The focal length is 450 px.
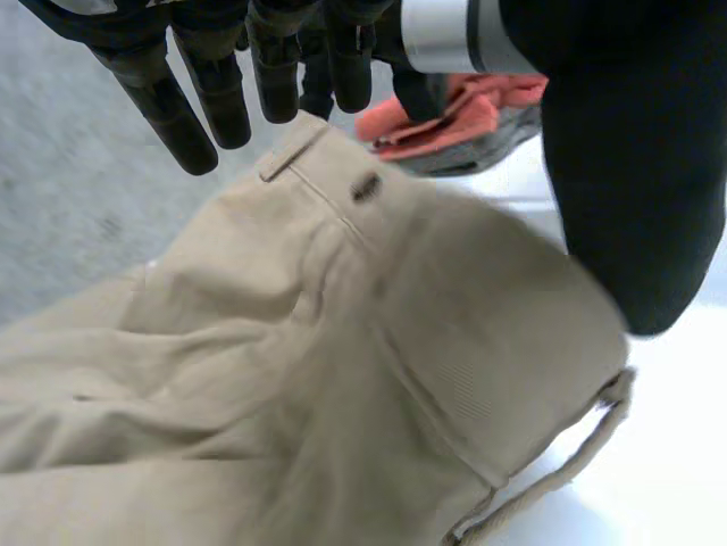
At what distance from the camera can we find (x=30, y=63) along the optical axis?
55.4cm

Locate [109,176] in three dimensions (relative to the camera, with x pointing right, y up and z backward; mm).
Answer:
(-362, 142, -628)

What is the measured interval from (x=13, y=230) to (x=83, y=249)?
81mm

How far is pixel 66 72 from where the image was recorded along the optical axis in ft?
1.904

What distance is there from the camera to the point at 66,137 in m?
0.587

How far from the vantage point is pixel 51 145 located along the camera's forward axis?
1.891ft

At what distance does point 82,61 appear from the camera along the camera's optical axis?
59.2 centimetres

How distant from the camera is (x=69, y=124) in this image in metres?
0.588

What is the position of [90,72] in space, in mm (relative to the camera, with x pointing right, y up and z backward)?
(-372, 277, -599)

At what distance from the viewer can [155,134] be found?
666 mm

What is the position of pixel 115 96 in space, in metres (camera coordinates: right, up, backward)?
(-0.352, 0.255, -0.624)

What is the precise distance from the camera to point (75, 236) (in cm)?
60.4

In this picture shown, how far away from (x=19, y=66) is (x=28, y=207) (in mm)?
172

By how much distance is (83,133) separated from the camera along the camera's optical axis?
23.61 inches

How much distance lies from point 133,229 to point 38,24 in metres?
0.274
